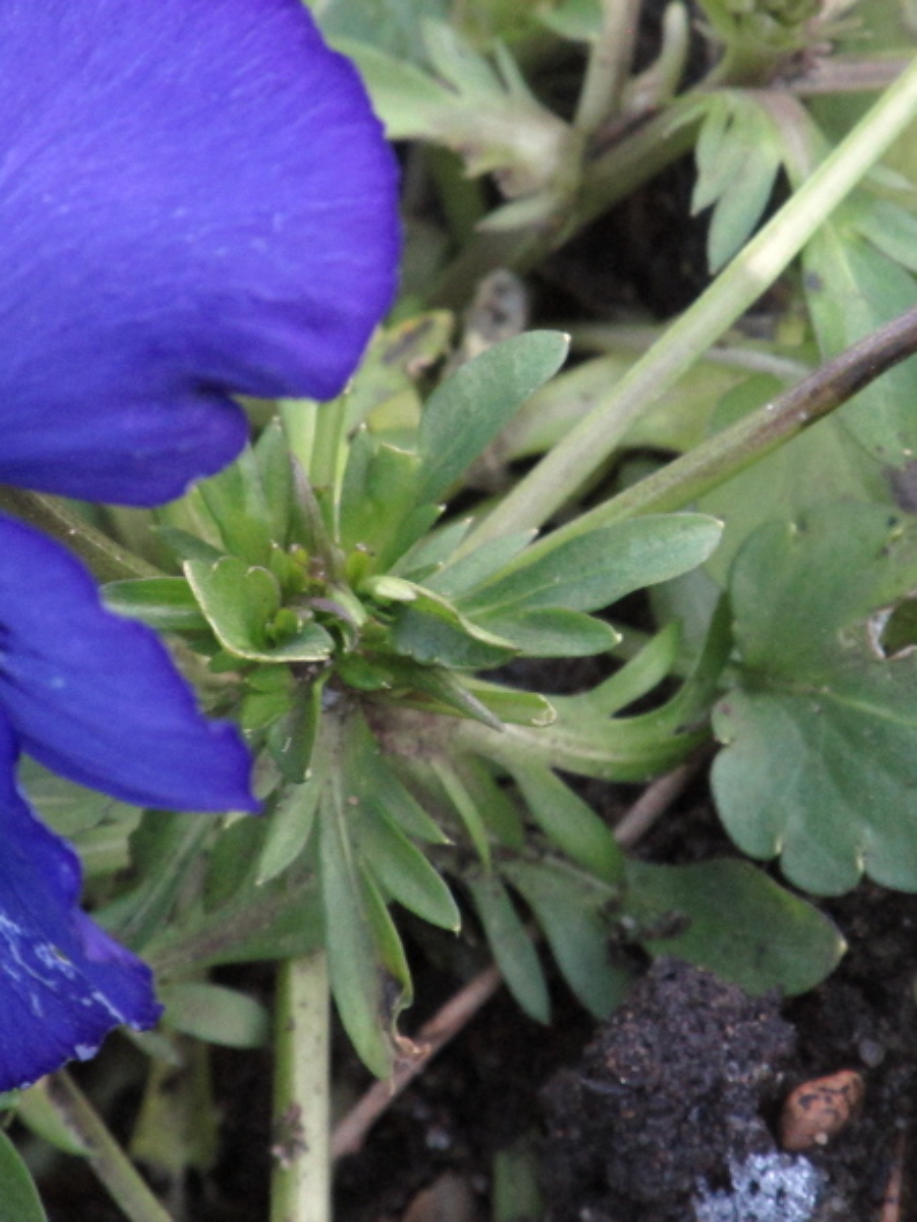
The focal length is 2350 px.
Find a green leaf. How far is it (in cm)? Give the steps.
Position in the image: (351, 935)
Edges: (331, 776), (375, 1074)
Apparent size = √((375 - 331)² + (1074 - 776)²) = 301 px
Physical size ≈ 2.2 cm
Distance = focal length × physical size / apparent size = 2350 × 2.2 / 301 = 17.2 cm
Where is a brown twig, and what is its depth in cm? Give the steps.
Position in the image: (490, 980)
Edges: (331, 1147), (706, 748)
Apparent size = √((706 - 331)² + (1147 - 748)²) = 548 px
Physical size ≈ 4.6 cm
Distance = focal length × physical size / apparent size = 2350 × 4.6 / 548 = 19.7 cm
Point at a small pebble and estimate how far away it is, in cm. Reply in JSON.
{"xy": [820, 1111], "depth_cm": 17.8}
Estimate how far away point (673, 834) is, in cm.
20.0
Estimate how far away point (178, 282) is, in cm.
14.5
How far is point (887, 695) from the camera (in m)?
0.18
